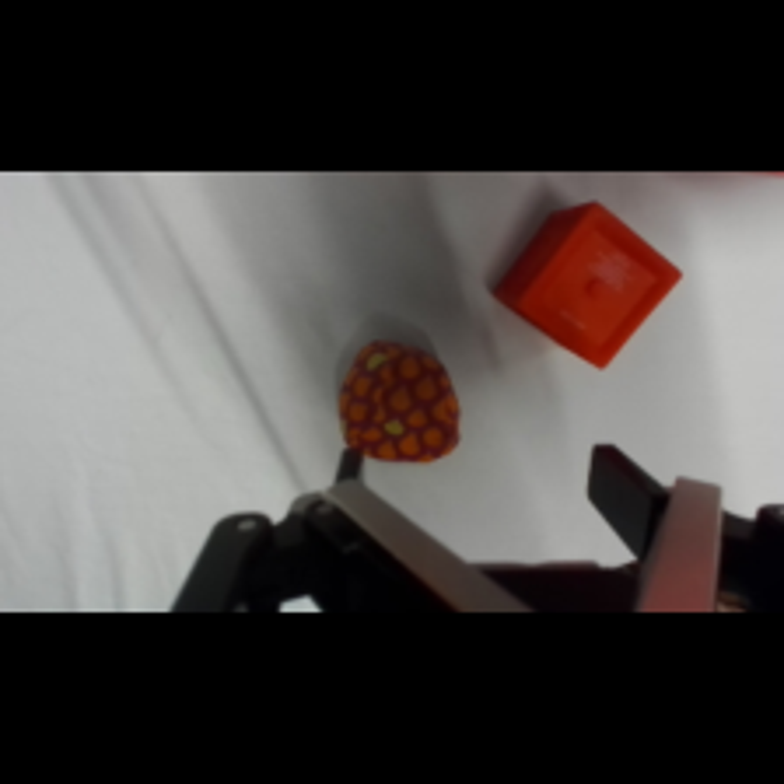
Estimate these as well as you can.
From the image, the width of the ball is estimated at 6.0 cm.
